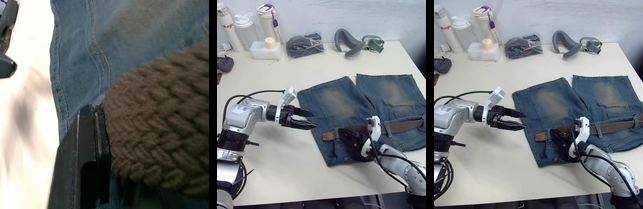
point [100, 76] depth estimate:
6 in
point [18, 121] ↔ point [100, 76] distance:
10 in
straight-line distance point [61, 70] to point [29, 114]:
5 in
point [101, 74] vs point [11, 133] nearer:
point [101, 74]
